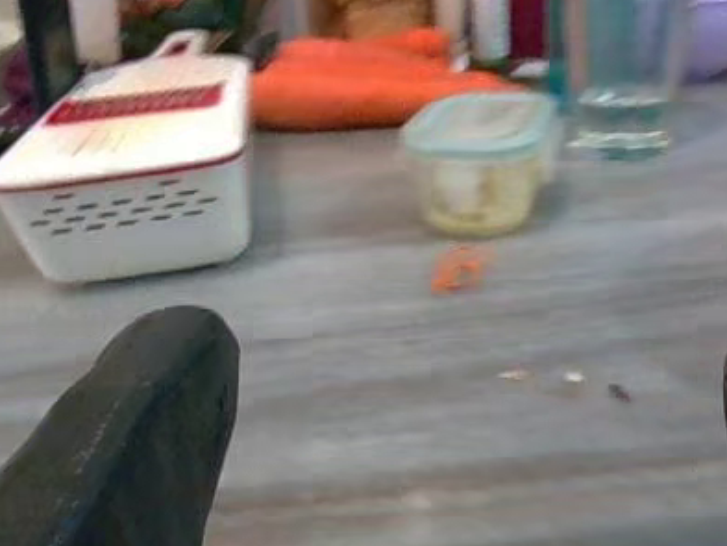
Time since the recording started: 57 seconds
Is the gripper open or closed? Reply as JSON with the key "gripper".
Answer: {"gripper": "open"}
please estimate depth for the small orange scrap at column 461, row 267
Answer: About 12.2 inches
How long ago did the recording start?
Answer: 57 seconds ago
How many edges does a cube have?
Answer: A cube has 12 edges.
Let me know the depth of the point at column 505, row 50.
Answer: About 24.3 inches
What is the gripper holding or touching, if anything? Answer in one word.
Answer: Nothing
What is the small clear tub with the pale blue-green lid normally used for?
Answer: Storing food
